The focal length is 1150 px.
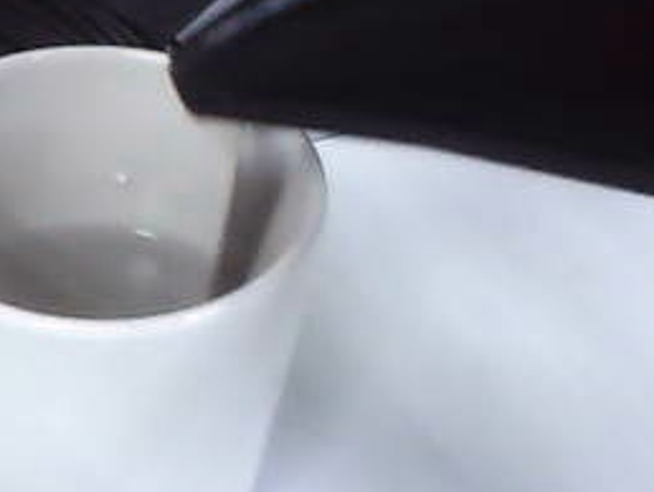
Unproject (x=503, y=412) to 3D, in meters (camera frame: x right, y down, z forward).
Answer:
(0.052, 0.049, 0.342)

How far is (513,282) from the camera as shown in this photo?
38.5 cm

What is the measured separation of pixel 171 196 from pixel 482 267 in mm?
164

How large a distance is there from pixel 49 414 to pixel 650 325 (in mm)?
240

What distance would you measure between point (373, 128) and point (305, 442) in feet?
0.546

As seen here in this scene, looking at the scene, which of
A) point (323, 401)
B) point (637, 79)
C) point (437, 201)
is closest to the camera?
point (637, 79)

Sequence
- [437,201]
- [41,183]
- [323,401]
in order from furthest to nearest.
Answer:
[437,201], [323,401], [41,183]

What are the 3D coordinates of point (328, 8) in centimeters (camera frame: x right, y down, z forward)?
(0.0, -3.4, 16.7)

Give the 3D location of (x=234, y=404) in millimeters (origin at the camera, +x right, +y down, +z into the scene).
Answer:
(-17, 29, 208)

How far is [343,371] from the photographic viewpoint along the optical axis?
1.132 ft

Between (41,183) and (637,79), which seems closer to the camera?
(637,79)

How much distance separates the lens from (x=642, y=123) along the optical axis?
0.551 ft

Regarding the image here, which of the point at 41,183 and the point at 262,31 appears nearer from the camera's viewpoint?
the point at 262,31

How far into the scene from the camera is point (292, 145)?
221mm

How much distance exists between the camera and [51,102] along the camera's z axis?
23.6 cm

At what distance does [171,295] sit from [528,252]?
17.5 cm

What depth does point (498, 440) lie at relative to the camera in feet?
1.098

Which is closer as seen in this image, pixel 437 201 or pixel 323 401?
pixel 323 401

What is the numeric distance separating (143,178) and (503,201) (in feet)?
0.638

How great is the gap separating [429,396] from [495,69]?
18.8 centimetres

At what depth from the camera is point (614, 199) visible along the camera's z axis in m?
0.426

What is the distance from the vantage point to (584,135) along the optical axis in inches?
6.65

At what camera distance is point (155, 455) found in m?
0.206
